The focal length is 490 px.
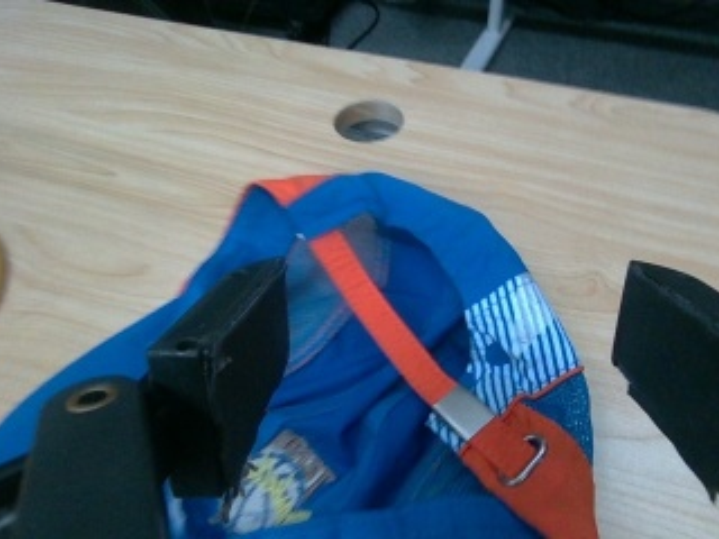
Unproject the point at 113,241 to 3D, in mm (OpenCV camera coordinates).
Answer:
(-144, -17, 301)

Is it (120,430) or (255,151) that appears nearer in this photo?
(120,430)

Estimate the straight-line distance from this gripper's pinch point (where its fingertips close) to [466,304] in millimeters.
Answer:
98

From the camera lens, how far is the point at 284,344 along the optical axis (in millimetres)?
96

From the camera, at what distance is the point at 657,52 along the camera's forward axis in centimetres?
142.6

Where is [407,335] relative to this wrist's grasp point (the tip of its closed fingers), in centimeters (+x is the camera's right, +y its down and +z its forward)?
(0.2, 2.2, 9.7)

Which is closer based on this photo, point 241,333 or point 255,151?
point 241,333

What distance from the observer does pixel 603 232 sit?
0.875 ft

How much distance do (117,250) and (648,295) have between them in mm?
286

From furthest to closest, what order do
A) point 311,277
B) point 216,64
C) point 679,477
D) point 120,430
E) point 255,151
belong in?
point 216,64, point 255,151, point 311,277, point 679,477, point 120,430

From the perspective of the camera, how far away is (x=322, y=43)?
163.3cm

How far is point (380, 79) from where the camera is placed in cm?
38.1

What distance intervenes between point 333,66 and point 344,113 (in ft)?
0.216

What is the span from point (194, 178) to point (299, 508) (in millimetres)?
224

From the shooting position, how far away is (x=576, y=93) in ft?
1.141

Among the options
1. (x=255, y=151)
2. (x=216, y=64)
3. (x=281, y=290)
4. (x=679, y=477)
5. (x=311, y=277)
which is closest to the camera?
(x=281, y=290)

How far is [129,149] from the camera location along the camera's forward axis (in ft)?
1.165

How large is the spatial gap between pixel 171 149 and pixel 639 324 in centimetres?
33.4

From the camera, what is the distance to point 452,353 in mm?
218

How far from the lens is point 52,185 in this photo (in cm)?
33.8

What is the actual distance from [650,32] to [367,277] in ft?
5.812

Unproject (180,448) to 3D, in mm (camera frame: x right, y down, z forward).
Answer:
(-25, 25, 71)

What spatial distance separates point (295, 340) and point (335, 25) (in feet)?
5.595

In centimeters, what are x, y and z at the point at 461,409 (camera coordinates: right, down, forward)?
(3.9, 5.4, 18.5)

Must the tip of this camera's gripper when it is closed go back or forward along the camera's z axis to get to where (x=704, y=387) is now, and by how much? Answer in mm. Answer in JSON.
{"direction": "back", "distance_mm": 42}

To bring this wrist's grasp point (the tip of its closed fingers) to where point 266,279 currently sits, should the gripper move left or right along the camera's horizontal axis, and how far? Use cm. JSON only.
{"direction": "left", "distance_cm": 3.6}
